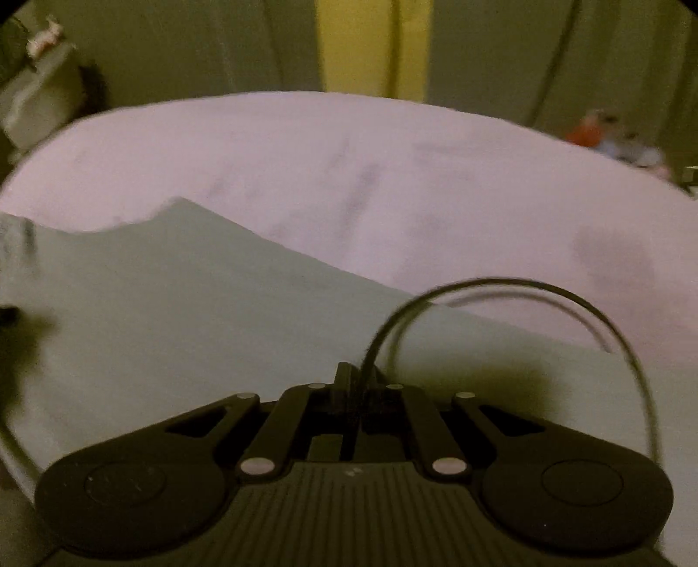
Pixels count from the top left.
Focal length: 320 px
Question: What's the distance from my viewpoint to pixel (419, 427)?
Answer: 7.2 cm

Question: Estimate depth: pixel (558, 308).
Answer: 16.4 cm

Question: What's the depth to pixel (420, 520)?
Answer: 4.3 cm

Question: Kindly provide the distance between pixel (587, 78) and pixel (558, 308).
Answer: 98.7 cm

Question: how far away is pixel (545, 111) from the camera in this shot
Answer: 76.6 cm

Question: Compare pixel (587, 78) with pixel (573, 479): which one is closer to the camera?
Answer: Pixel (573, 479)

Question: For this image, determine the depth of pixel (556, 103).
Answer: 72.8 cm

